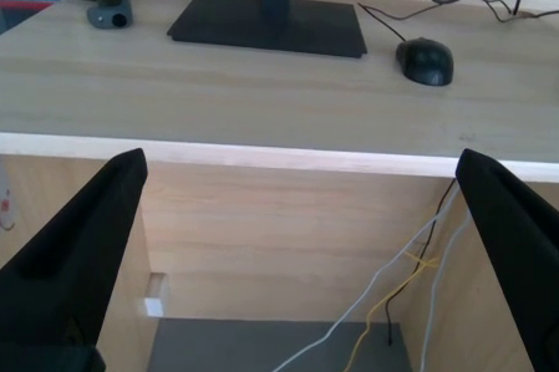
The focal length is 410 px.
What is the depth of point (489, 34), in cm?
57.6
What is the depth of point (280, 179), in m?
0.898
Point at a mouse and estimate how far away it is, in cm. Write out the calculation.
Pixel: (422, 54)
Endpoints: (399, 62), (452, 62)
Size in the image = 452 - 399 = 53 px
True size ≈ 5.3 cm
Depth = focal length · true size / size in the image = 410 · 5.3 / 53 = 41.0 cm
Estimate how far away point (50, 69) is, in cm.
35.7
